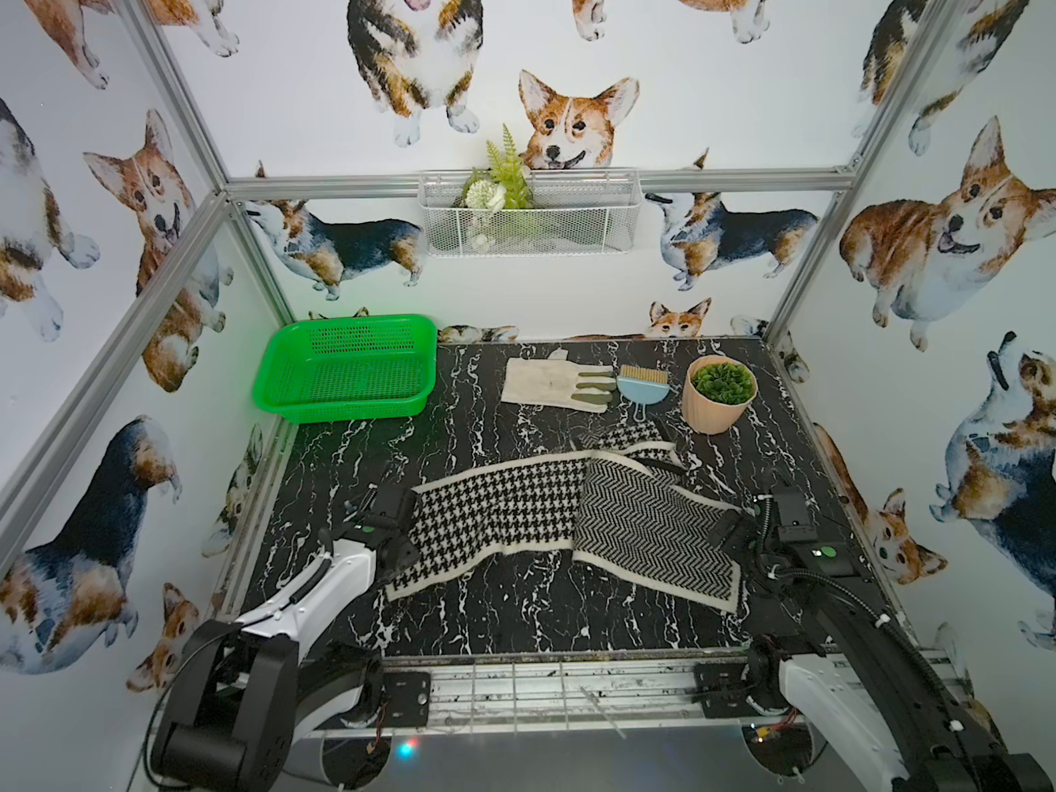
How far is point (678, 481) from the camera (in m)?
0.960
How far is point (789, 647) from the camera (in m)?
0.666
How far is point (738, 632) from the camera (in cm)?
81.5
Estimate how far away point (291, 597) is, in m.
0.488
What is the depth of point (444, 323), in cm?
123.9
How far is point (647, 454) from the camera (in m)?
0.982
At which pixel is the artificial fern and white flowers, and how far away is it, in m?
(501, 189), 0.832 m
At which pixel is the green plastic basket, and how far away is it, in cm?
(309, 369), 118.5 cm
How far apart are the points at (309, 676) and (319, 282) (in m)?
0.840
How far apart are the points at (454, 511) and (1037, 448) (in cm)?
87.0
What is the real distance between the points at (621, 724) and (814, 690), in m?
0.282
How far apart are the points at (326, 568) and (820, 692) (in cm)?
59.4
